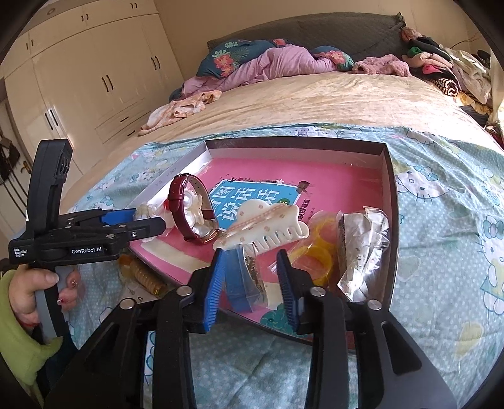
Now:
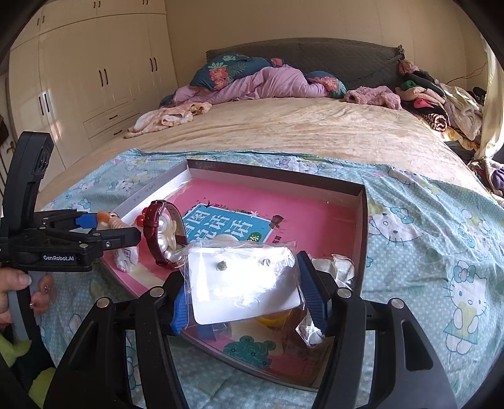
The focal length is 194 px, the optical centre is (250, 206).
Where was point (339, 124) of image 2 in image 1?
[351, 94]
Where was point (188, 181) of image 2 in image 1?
[209, 161]
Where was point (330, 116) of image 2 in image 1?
[341, 88]
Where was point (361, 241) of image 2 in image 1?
[390, 197]
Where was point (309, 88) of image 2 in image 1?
[316, 64]
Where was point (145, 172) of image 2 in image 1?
[164, 161]
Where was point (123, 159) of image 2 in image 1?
[140, 154]
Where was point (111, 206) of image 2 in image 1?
[134, 196]
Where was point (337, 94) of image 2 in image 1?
[345, 66]
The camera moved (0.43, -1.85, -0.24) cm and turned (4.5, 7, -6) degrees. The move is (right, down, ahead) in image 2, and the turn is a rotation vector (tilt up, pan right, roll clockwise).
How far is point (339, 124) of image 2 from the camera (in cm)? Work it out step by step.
Match in image 1: (351, 94)
Lens distortion: too large to triangulate
Depth ~ 57.1 cm
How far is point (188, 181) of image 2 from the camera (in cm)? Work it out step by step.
Match in image 1: (209, 161)
Lens distortion: small
With the camera's turn undone = (209, 161) rotated by (-4.5, -7, 6) degrees = (189, 170)
Disparity in y = 170 - 181 = -11 px
Pixels from centre = 170 - 206 = -36 px
Depth = (focal length * move down - pixels from centre * move ahead) / disparity = (194 * (-1.85) - (-36) * (-0.24)) / (-11) = (-358.9 - 8.64) / (-11) = -367.54 / (-11) = 33.4 cm
